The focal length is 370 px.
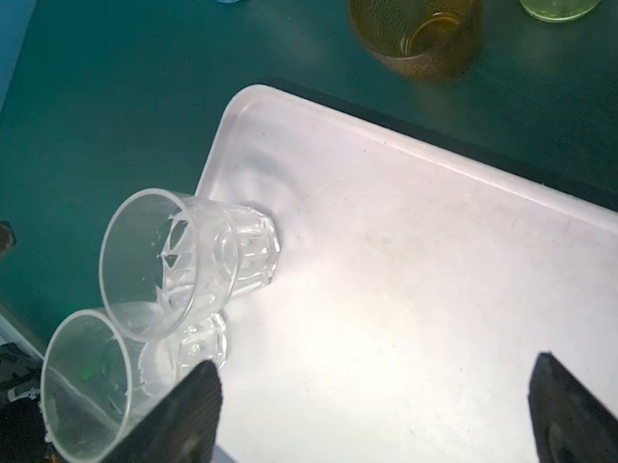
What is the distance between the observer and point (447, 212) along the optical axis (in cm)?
23.5

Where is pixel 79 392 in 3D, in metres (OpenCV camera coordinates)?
(-0.148, 0.095, 0.292)

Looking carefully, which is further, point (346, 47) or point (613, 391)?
point (346, 47)

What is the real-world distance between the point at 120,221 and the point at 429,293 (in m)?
0.203

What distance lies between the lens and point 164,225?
265mm

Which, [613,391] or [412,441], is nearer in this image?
[613,391]

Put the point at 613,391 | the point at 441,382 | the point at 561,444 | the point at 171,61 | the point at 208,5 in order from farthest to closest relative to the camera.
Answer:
the point at 171,61 > the point at 208,5 > the point at 441,382 > the point at 613,391 > the point at 561,444

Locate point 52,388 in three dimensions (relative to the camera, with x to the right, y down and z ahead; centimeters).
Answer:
(-16.2, 9.1, 28.9)

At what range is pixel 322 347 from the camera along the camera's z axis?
0.286m

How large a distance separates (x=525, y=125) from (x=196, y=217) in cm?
20.9

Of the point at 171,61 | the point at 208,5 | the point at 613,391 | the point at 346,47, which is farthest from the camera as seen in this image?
the point at 171,61

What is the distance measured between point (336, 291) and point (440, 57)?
0.167m

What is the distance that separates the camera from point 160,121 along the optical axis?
375mm

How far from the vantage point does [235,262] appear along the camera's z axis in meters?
0.261

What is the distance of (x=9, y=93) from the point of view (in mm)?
514

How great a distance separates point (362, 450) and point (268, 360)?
0.089m

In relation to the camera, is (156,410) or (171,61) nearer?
(156,410)

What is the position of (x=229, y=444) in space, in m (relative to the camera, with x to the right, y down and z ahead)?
(-0.057, 0.150, 0.330)

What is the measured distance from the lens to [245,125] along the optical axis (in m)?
0.318

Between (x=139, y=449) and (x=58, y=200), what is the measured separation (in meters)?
0.453

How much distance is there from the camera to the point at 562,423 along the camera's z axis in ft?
0.262

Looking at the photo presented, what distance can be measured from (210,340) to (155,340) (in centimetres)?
8.0

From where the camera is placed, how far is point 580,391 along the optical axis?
78mm
